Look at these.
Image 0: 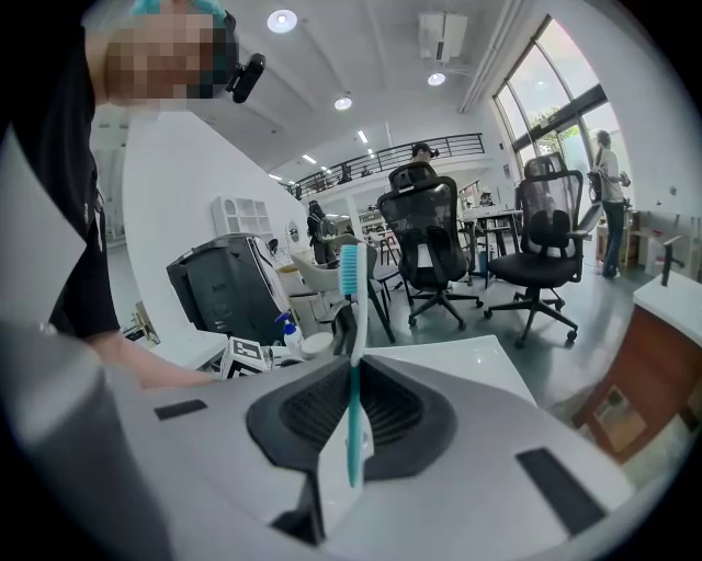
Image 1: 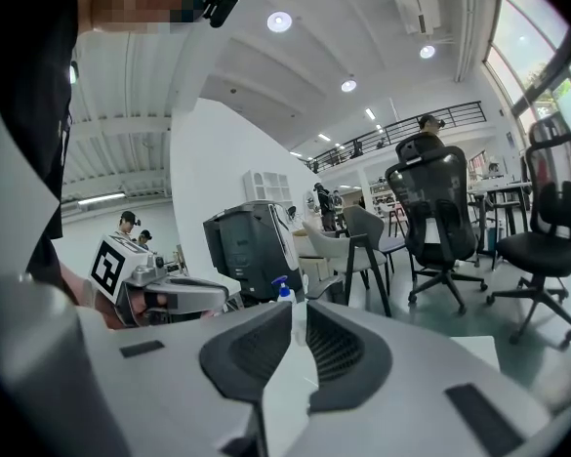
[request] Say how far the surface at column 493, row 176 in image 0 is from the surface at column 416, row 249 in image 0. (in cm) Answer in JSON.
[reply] {"result_cm": 509.7}
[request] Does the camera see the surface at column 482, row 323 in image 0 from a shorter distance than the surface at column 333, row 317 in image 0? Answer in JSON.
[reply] {"result": false}
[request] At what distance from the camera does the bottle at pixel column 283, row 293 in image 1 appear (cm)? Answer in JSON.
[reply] {"result_cm": 39.2}
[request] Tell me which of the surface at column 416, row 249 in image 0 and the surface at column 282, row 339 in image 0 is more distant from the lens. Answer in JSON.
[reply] {"result": "surface at column 282, row 339 in image 0"}
